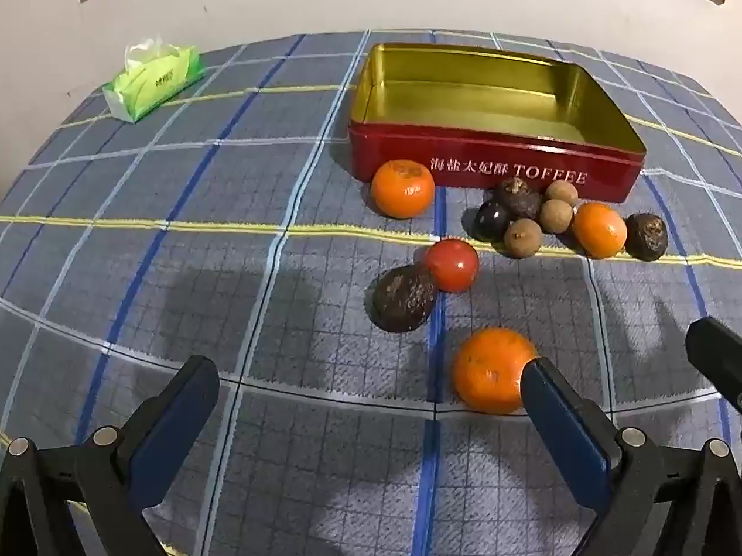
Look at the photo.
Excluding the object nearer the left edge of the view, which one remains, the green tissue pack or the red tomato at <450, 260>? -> The red tomato
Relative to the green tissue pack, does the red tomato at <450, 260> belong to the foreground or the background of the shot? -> The foreground
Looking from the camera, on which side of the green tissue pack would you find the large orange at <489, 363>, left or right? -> Right
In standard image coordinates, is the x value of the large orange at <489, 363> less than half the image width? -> No
